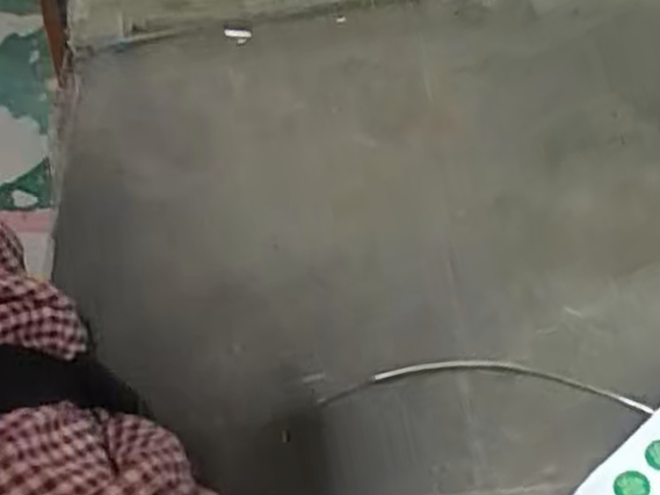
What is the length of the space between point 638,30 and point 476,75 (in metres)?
0.065

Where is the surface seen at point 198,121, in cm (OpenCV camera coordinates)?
(-4.8, -4.6, 30.2)

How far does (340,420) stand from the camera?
251 millimetres

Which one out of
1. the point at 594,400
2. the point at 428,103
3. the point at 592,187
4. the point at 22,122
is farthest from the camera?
the point at 22,122

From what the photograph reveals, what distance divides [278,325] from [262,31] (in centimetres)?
12.4

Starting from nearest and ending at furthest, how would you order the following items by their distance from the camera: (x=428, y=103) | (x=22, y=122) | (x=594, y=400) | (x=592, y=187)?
(x=594, y=400)
(x=592, y=187)
(x=428, y=103)
(x=22, y=122)

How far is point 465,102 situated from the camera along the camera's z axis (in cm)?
30.6

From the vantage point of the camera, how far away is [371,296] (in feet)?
0.862

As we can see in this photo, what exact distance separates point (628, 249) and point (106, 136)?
191mm

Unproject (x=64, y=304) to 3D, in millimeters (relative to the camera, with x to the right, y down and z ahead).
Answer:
(-74, 16, 239)

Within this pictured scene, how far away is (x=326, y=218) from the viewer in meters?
0.280

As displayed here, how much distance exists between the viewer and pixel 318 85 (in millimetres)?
301

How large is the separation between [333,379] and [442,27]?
0.152 metres

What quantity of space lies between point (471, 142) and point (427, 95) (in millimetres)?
27

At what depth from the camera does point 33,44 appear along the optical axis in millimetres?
1373

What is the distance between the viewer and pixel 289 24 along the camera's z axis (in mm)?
318

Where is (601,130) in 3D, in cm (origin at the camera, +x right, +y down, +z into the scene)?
(9.8, -4.2, 29.0)

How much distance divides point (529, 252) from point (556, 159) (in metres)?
0.043

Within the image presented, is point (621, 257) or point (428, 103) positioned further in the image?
point (428, 103)

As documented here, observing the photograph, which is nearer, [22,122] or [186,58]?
[186,58]

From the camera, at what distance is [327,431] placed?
0.820 feet

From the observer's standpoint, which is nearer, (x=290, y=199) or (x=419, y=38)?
(x=290, y=199)

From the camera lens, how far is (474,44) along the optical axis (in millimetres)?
319
